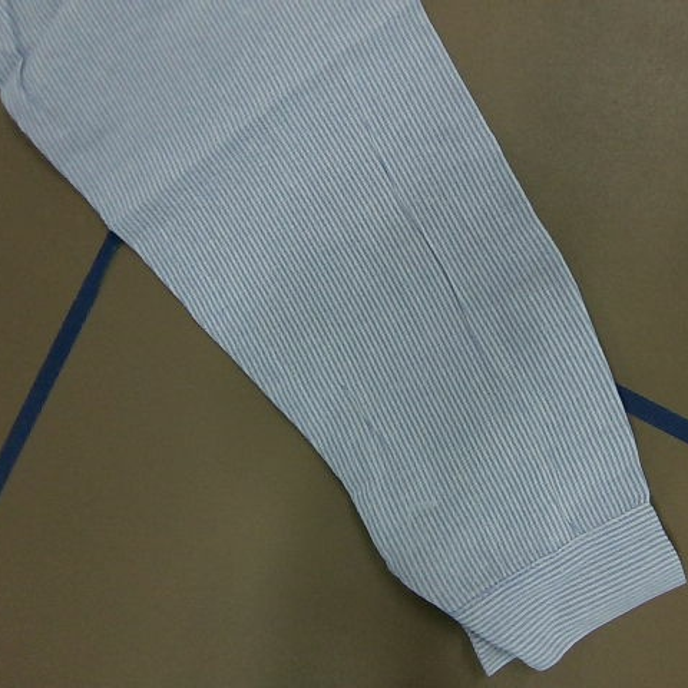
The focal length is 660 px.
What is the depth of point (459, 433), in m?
0.315
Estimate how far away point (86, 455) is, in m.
0.328
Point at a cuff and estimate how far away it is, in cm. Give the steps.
Position in the image: (618, 565)
Edge pixels: (492, 644), (666, 536)
Apparent size = √((666 - 492)² + (644 - 536)²) = 205 px
Actual size ≈ 9.3 cm
Depth = focal length × actual size / apparent size = 660 × 9.3 / 205 = 29.9 cm
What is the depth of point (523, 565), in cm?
30.4
